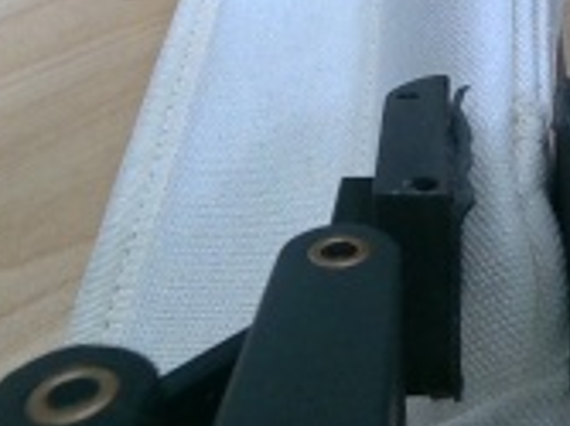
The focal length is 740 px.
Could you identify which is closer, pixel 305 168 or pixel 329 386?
pixel 329 386

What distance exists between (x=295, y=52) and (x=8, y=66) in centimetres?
7.6

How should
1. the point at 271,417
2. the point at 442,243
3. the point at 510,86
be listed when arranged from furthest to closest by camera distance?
the point at 510,86 → the point at 442,243 → the point at 271,417

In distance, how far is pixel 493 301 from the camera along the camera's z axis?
96 mm

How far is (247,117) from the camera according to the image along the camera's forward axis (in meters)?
0.203

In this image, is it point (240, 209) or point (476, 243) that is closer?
point (476, 243)

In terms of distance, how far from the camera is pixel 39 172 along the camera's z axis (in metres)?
0.203

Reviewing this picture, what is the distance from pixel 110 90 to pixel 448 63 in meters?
0.114

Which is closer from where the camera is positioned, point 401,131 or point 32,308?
point 401,131

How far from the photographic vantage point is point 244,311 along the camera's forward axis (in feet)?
0.583

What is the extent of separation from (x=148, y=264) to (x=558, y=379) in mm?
111

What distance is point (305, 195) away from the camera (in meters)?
0.190

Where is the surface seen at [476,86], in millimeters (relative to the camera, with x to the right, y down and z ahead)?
(31, -21, 117)

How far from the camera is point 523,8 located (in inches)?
4.89

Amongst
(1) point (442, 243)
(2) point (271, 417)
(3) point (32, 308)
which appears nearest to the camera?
(2) point (271, 417)

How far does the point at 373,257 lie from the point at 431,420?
34 mm

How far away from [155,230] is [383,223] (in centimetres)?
11.2

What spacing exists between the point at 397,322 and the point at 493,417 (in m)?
0.037

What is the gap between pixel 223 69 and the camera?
0.695ft

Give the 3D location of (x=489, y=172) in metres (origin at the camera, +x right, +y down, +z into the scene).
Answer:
(0.029, -0.006, 0.103)

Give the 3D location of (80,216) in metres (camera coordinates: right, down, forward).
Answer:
(-0.048, 0.000, 0.196)

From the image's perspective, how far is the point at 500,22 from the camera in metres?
0.123

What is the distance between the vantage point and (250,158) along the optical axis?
19.7cm
